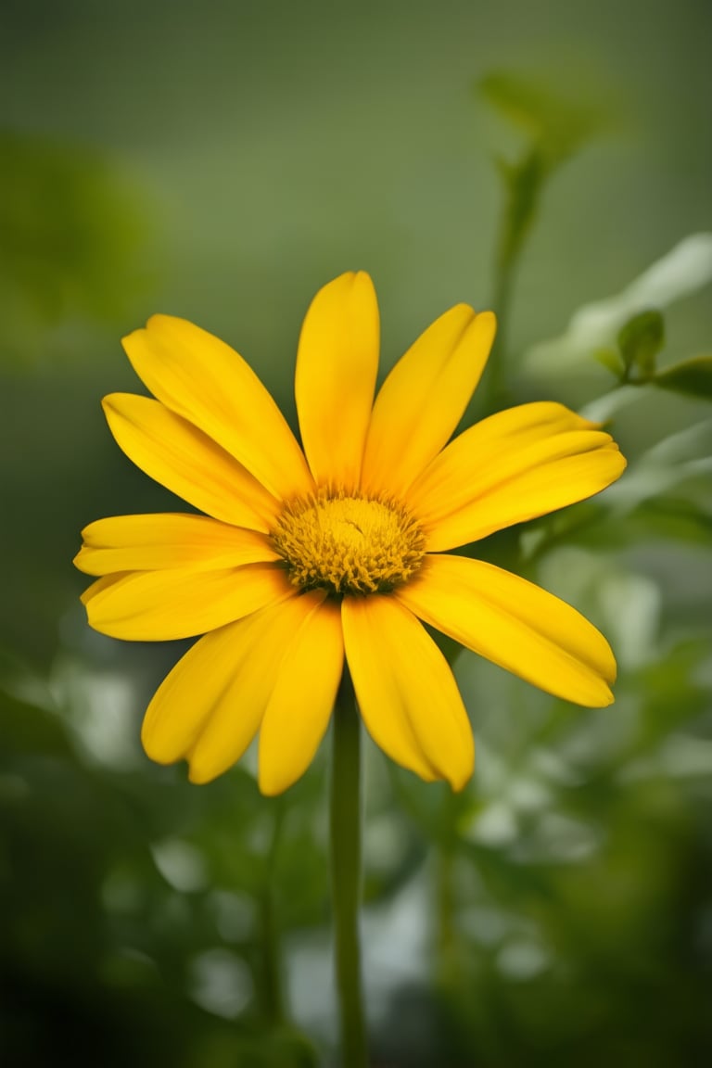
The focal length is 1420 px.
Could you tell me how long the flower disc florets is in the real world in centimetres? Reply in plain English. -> The object referred to as the flower disc florets is roughly 1.6 centimeters long.
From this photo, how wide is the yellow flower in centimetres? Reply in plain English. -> To fit around the yellow flower, the fingers should spread 5.7 centimeters.
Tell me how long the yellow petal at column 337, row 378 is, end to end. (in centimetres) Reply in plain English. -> In the real world, the longest dimension of the yellow petal at column 337, row 378 is about 2.3 centimeters.
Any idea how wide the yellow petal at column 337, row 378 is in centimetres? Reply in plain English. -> Edge to edge, the yellow petal at column 337, row 378 spans 0.8 centimeters.
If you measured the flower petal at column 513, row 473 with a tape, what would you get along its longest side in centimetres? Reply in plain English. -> Along its longest axis, the flower petal at column 513, row 473 measures 2.2 centimeters.
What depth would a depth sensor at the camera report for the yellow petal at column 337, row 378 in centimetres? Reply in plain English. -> The estimated depth of the yellow petal at column 337, row 378 from the camera is 15.3 centimeters.
